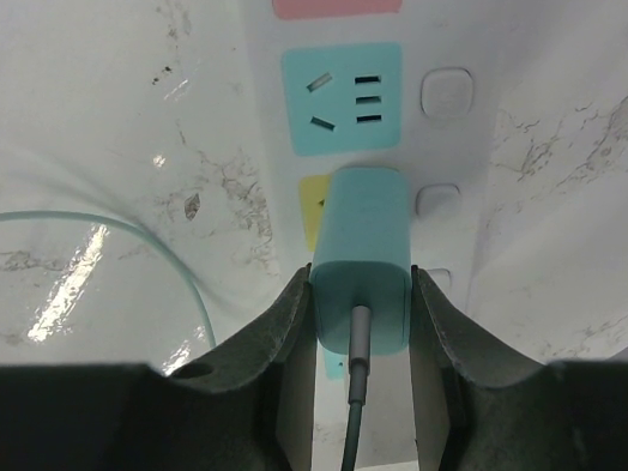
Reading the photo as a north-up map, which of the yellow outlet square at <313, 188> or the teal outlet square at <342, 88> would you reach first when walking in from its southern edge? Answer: The yellow outlet square.
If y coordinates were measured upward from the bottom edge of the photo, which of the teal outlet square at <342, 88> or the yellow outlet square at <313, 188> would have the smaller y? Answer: The yellow outlet square.
